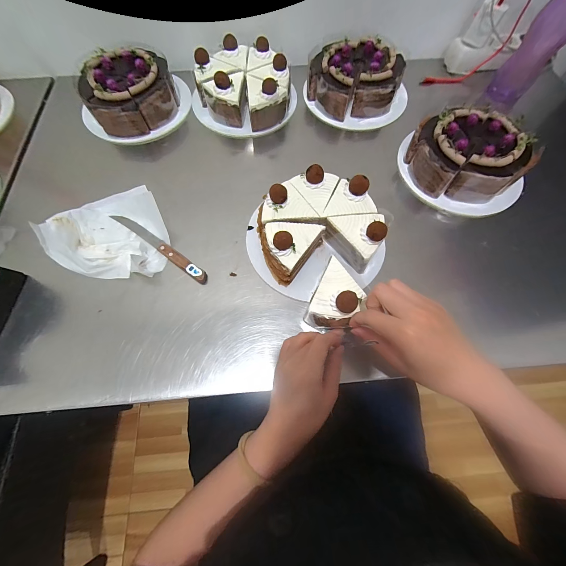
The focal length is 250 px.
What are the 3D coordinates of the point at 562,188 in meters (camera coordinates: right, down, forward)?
(0.615, -0.208, 0.549)

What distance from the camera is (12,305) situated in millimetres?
348

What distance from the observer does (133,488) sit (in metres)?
0.86

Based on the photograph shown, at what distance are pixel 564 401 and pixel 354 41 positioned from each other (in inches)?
56.95

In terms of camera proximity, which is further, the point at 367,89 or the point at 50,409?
the point at 367,89

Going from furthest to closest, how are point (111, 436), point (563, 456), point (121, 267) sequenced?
point (111, 436) → point (121, 267) → point (563, 456)

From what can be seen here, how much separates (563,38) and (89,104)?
0.78 metres

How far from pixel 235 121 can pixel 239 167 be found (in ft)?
0.25

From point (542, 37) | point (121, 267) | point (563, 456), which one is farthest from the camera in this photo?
point (542, 37)

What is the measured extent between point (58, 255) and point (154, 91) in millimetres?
324

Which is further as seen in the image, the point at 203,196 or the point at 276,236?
the point at 203,196

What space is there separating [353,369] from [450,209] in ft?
1.01

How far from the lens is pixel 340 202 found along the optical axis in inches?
13.97

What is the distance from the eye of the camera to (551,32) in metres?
0.41

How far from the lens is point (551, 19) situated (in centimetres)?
39.8

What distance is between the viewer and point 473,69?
0.51 m

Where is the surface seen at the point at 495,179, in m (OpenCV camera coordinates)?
(0.314, -0.152, 0.368)

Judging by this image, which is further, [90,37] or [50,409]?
[90,37]

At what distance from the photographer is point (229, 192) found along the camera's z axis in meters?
0.47

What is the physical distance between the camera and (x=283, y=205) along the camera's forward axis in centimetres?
34.7

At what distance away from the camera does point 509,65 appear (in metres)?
0.46

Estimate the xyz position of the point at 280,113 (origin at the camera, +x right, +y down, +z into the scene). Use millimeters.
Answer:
(-5, -315, 463)

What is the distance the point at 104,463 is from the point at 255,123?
1.13 metres
